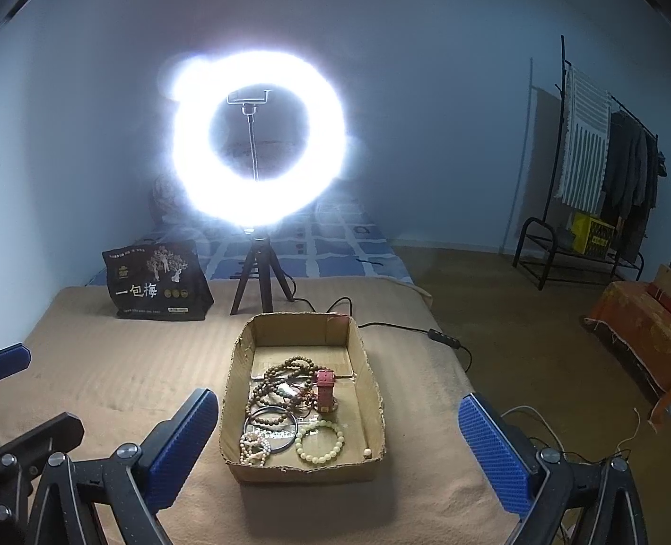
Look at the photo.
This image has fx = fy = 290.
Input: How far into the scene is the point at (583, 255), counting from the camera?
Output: ~145.9 centimeters
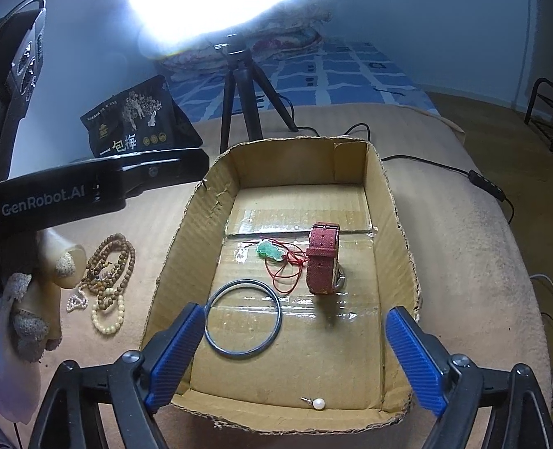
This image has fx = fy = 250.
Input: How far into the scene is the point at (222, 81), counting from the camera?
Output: ~79.0 centimeters
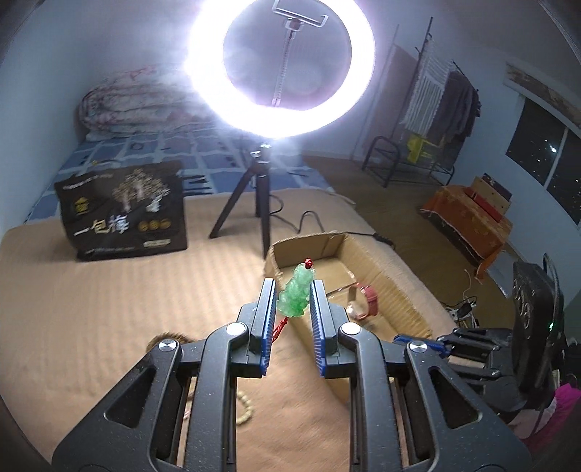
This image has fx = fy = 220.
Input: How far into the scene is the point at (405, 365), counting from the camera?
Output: ~6.0 centimeters
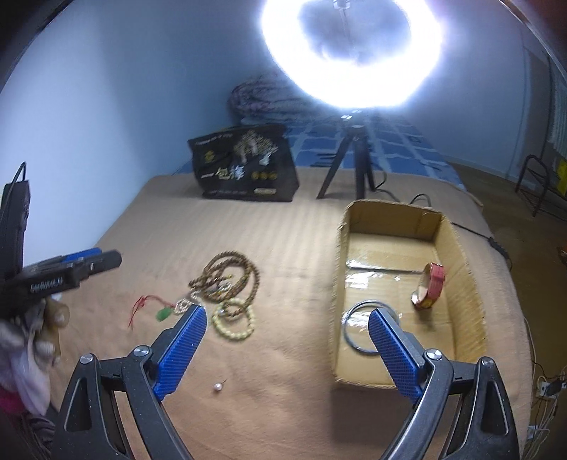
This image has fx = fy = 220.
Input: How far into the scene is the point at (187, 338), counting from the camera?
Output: ~8.5 centimeters
